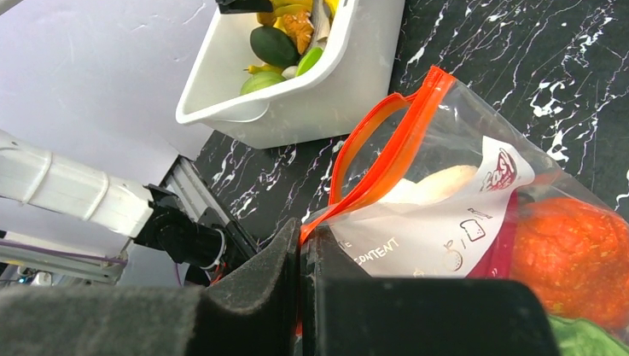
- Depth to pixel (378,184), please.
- Approx. 15 cm.
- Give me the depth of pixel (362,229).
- Approx. 15 cm.
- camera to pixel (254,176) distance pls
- Approx. 62 cm.
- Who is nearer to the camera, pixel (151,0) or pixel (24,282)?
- Pixel (151,0).
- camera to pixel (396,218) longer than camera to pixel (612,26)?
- No.
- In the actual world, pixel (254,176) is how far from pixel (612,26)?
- Approx. 49 cm.
